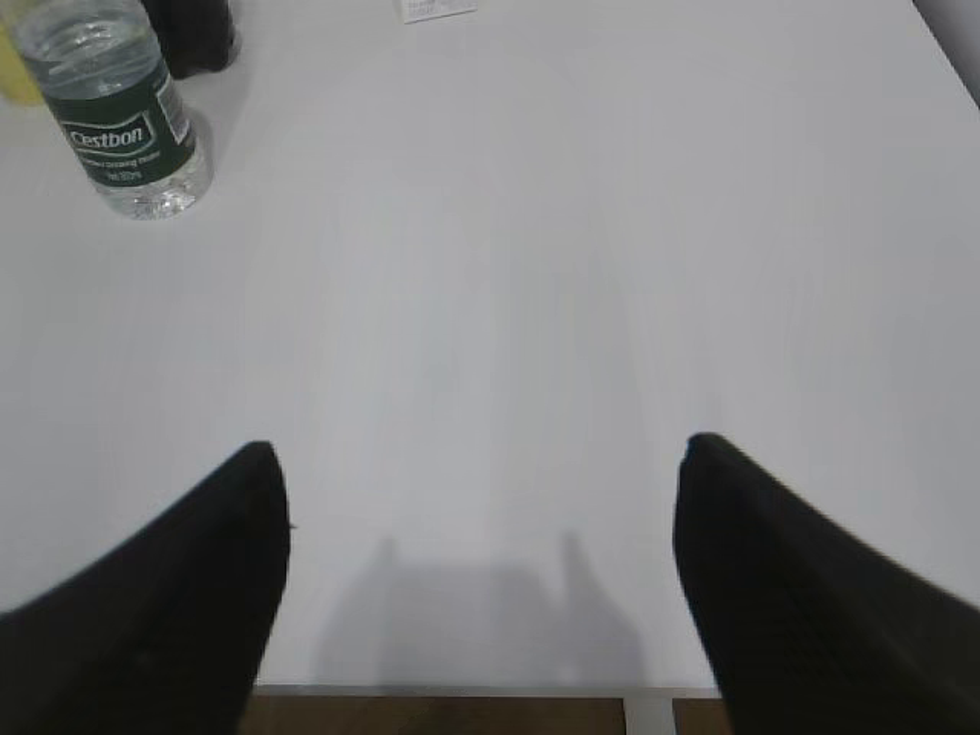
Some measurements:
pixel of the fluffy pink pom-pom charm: not in the image
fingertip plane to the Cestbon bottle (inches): 9.8
